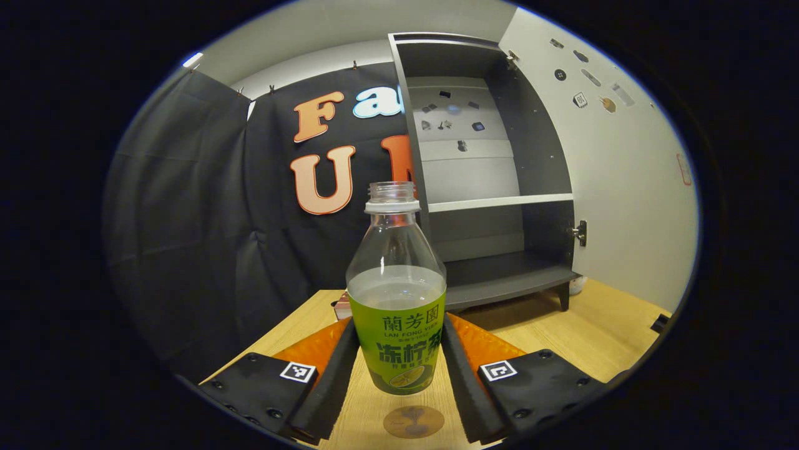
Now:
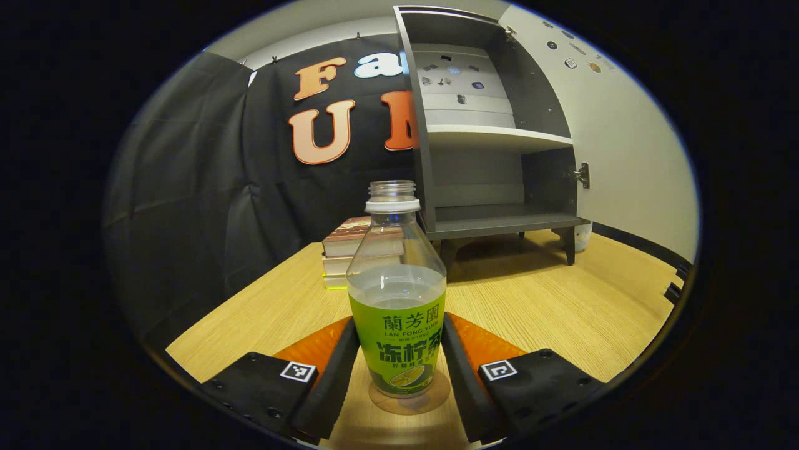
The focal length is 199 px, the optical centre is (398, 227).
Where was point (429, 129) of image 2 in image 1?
[431, 208]
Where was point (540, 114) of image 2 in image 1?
[542, 161]
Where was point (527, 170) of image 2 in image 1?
[527, 219]
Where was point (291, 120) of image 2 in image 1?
[292, 165]
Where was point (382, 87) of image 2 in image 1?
[382, 130]
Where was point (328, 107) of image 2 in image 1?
[329, 153]
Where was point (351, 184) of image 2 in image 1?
[355, 236]
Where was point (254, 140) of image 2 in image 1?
[257, 184]
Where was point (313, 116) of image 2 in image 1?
[314, 162]
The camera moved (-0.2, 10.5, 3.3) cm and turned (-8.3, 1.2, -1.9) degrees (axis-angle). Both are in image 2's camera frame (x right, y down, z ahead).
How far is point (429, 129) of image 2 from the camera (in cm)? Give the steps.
In image 1: (431, 208)
Lens distortion: too large to triangulate
Estimated depth ~ 29.3 cm
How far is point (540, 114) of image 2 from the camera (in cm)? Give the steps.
In image 1: (542, 161)
Lens distortion: too large to triangulate
Estimated depth ~ 35.4 cm
